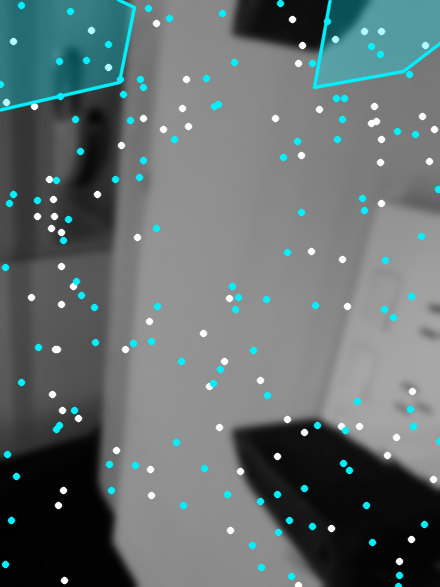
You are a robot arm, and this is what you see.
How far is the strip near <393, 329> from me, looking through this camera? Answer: 20.3 cm
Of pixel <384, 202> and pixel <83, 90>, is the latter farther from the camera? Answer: yes
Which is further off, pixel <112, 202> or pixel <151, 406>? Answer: pixel <112, 202>
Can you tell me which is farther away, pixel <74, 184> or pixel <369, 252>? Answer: pixel <74, 184>
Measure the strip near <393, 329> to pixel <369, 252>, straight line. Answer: 4.1 cm
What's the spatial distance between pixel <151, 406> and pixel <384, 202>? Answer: 36.0 cm
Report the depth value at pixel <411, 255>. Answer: 18.9 cm
